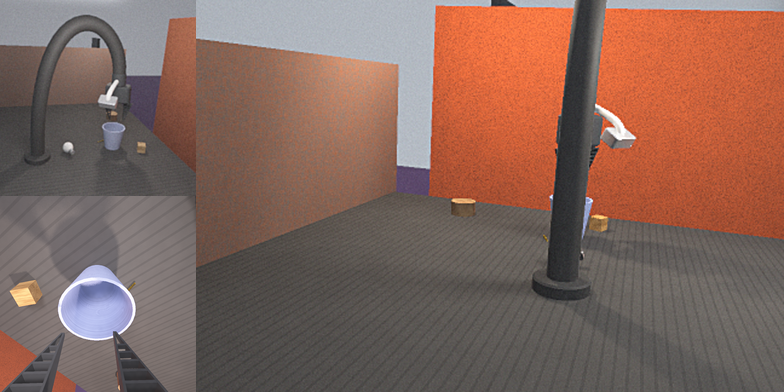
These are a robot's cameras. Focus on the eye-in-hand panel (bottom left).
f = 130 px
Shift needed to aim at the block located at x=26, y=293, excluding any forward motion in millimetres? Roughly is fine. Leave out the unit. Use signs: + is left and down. [+97, -3]
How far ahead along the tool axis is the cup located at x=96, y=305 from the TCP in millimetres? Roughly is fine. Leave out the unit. 88
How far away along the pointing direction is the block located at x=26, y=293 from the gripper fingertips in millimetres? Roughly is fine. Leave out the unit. 82
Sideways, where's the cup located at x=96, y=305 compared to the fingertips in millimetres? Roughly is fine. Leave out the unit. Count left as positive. -8
